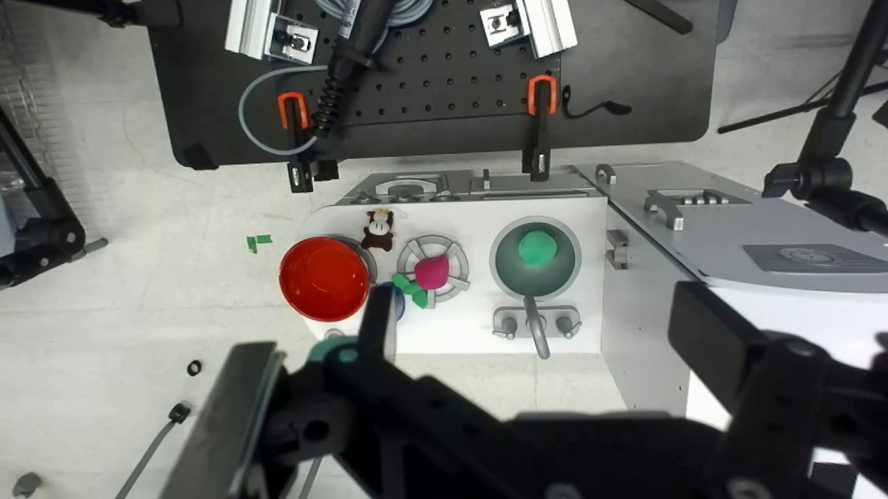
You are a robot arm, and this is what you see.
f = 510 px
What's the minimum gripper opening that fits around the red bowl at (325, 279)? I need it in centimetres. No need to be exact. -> Just about 16 cm.
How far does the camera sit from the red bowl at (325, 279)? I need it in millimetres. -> The depth is 942 mm.
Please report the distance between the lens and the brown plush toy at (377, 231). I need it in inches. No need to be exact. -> Close to 35 in.
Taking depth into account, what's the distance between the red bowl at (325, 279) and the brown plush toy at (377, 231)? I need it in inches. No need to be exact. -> Looks like 6 in.
